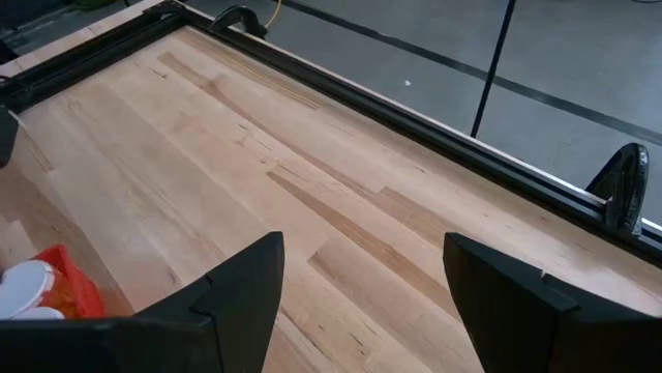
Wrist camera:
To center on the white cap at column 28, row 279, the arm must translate left.
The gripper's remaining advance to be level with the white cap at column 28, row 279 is twelve centimetres.
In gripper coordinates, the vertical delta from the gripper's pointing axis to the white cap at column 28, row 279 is ten centimetres down.
